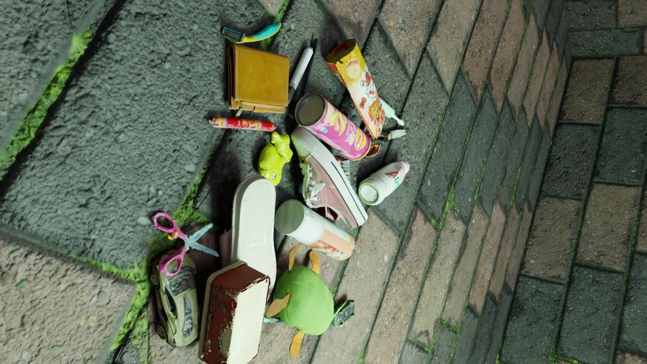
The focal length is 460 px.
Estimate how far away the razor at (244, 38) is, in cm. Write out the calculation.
Edges: (220, 33), (280, 28)
Actual size across the line of sight ≈ 10.1 cm
Apparent size = √((280 − 220)² + (33 − 28)²) = 60 px
Depth = focal length × actual size / apparent size = 460 × 10.1 / 60 = 77.4 cm
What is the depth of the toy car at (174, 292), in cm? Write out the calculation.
Edges: (170, 250), (178, 347)
Actual size across the line of sight ≈ 15.0 cm
Apparent size = √((178 − 170)² + (347 − 250)²) = 97 px
Depth = focal length × actual size / apparent size = 460 × 15.0 / 97 = 71.1 cm
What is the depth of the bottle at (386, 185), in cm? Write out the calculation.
Edges: (362, 200), (406, 160)
Actual size across the line of sight ≈ 15.2 cm
Apparent size = √((406 − 362)² + (200 − 160)²) = 59 px
Depth = focal length × actual size / apparent size = 460 × 15.2 / 59 = 118.5 cm
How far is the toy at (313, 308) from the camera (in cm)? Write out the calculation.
Edges: (291, 248), (347, 319)
Actual size across the line of sight ≈ 18.4 cm
Apparent size = √((347 − 291)² + (319 − 248)²) = 90 px
Depth = focal length × actual size / apparent size = 460 × 18.4 / 90 = 94.0 cm
